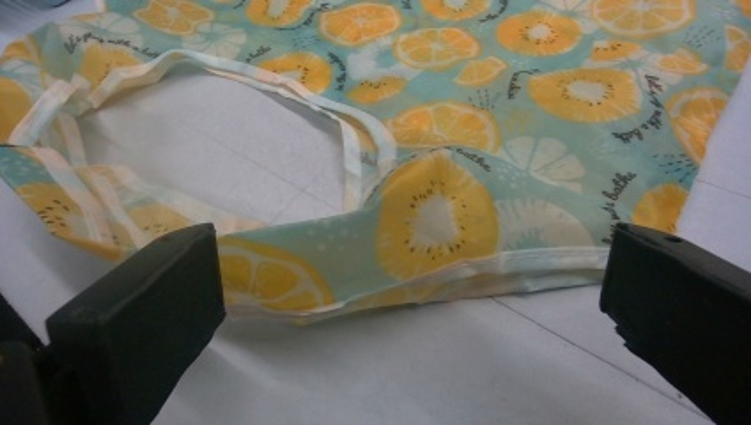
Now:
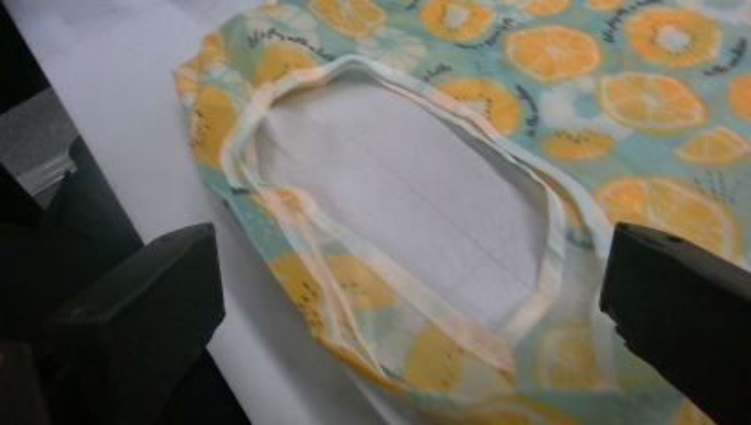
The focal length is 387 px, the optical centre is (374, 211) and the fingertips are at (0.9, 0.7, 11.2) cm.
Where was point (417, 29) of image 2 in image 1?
[242, 22]
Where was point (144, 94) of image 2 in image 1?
out of view
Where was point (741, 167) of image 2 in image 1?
[499, 81]
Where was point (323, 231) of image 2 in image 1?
[136, 192]
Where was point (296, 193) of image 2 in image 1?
[113, 167]
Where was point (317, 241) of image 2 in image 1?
[127, 200]
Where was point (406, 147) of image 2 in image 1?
[231, 119]
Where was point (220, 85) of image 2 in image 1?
[10, 76]
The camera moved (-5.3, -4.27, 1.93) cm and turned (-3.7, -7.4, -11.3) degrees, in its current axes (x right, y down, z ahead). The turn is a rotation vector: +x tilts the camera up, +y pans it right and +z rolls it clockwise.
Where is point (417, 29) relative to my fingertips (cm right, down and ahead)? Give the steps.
In image 1: (242, 22)
Lens distortion: small
Without the rotation = (242, 22) rotated by (3.7, 7.4, 11.3) degrees = (333, -22)
Shift in x = 333 - 417 = -84 px
Pixels from centre = 333 - 374 = -41 px
Depth = (focal length * move right - pixels from centre * move ahead) / shift = (387 * (-5.3) - (-41) * 1.93) / (-84) = (-2051.1 - (-79.13)) / (-84) = -1971.97 / (-84) = 23.5 cm
Right of the camera = (x - centre x) * depth / focal length = (417 - 374) * 23.5 / 387 = 2.6 cm
Down from the camera = (y - centre y) * depth / focal length = (29 - 211) * 23.5 / 387 = -11.1 cm
Offset = (right, down, depth) - fingertips = (2.6, -11.1, 23.5) - (0.9, 0.7, 11.2) = (1.7, -11.8, 12.3) cm
Is that point where the fingertips would close? no
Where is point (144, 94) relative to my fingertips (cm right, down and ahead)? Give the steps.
In image 1: out of view, so can't triangulate
Estimated depth ~ 23.4 cm
Right of the camera ~ -14.1 cm
Down from the camera ~ -7.2 cm
Offset = (right, down, depth) - fingertips = (-14.1, -7.2, 23.4) - (0.9, 0.7, 11.2) = (-15.0, -7.9, 12.2) cm
Is that point where the fingertips would close? no
